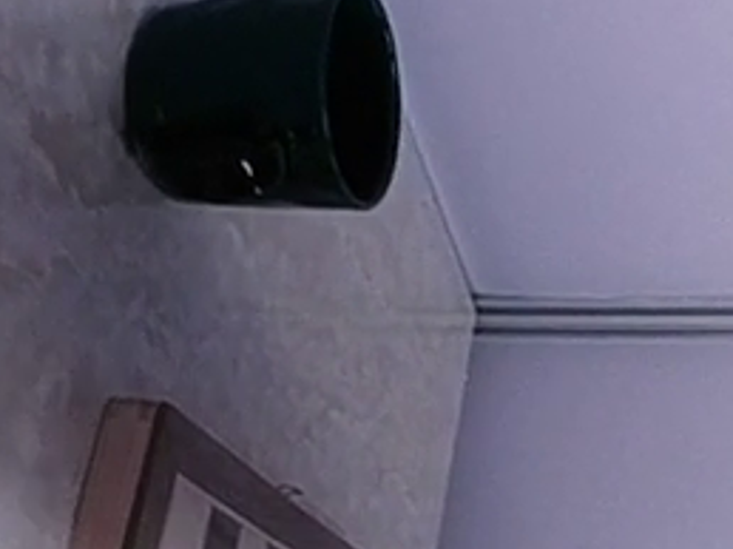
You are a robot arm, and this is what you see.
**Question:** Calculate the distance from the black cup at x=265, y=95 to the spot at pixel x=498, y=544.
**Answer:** approx. 0.646 m

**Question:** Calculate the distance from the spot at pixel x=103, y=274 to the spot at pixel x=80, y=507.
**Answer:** approx. 0.086 m

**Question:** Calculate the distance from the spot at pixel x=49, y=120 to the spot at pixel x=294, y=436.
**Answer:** approx. 0.260 m

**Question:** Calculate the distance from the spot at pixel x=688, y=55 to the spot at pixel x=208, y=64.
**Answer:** approx. 0.425 m

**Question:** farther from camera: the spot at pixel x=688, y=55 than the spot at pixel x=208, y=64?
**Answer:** yes

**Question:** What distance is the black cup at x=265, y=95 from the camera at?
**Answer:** approx. 0.345 m

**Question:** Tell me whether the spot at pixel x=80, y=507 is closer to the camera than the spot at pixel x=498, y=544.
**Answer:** yes

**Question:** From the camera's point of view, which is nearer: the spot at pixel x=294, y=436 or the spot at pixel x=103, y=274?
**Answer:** the spot at pixel x=103, y=274

